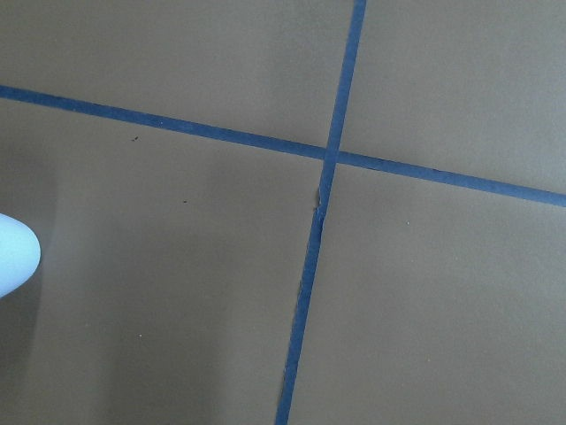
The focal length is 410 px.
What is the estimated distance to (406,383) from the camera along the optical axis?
1.098 ft

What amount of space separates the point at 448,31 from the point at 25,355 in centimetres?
43.7

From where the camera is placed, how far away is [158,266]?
1.080 feet

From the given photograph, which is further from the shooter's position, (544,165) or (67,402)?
(544,165)

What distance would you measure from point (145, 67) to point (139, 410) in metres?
0.28

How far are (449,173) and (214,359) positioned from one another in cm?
24.6

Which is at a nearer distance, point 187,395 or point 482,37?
point 187,395

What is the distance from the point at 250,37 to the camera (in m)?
0.34

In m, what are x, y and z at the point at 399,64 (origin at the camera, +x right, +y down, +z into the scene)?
(0.097, -0.124, 0.344)

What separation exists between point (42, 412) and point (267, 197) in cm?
24.6

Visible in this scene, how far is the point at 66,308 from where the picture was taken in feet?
1.06

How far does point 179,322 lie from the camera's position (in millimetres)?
328

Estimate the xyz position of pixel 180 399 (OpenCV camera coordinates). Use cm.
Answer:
(-8.2, 15.0, 32.6)

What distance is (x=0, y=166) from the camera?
0.33 meters

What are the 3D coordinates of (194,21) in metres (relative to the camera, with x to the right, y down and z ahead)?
(-0.074, -0.157, 0.338)

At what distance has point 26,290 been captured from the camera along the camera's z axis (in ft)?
1.06

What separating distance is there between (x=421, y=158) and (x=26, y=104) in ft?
1.07

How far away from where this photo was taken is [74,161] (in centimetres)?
32.9

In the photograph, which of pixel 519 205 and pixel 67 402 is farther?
pixel 519 205

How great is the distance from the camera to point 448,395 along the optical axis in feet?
1.10

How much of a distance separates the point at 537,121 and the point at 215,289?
306 millimetres
